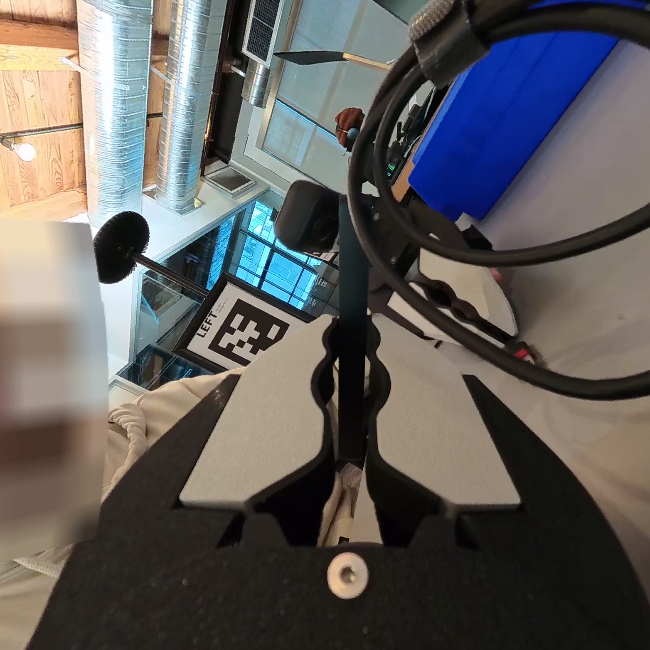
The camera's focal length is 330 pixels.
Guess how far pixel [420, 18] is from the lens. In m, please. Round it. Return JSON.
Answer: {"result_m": 0.08}
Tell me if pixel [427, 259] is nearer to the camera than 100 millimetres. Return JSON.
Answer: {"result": false}
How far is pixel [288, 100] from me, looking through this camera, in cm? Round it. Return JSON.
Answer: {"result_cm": 479}
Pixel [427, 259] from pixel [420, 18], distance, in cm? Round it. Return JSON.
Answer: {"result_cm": 18}
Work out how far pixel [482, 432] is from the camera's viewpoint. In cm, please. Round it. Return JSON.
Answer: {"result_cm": 7}
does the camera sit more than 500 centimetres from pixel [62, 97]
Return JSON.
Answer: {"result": false}
